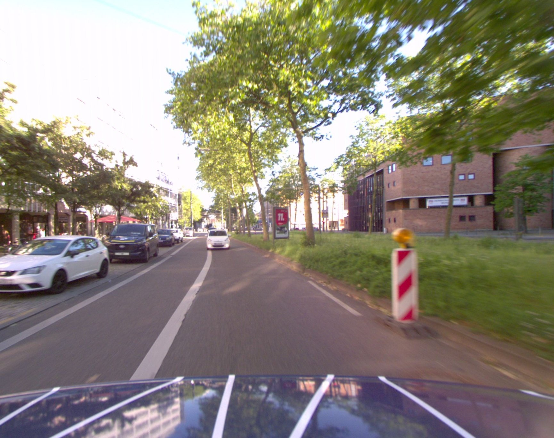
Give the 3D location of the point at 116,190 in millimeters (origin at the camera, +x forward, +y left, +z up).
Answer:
(22659, 13518, 2365)

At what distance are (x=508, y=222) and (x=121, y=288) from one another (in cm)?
5863

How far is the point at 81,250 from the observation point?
7.91 meters

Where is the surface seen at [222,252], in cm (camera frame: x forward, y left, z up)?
(1893, 374, -223)

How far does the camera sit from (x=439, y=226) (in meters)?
52.6

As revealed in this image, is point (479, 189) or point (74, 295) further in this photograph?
point (479, 189)

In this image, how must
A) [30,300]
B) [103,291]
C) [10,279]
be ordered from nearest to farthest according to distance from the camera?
1. [10,279]
2. [30,300]
3. [103,291]

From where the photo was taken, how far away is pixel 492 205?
167ft

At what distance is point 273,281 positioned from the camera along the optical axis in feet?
28.8

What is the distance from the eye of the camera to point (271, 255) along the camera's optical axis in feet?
47.8

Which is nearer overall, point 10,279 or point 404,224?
point 10,279

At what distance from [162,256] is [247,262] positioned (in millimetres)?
6758

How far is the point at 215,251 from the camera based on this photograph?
19.6 metres

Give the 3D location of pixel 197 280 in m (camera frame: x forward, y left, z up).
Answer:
(9.22, 2.66, -2.00)

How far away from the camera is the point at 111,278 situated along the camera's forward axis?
948 centimetres

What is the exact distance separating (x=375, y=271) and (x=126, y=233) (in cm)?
1220

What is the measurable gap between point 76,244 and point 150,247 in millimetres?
6180

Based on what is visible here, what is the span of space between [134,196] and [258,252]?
13.9 m

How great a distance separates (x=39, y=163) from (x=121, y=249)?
701cm

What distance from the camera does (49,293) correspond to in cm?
620

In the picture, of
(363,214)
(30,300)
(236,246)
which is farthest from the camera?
(363,214)

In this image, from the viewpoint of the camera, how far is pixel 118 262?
1363 cm

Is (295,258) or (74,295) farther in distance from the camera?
(295,258)
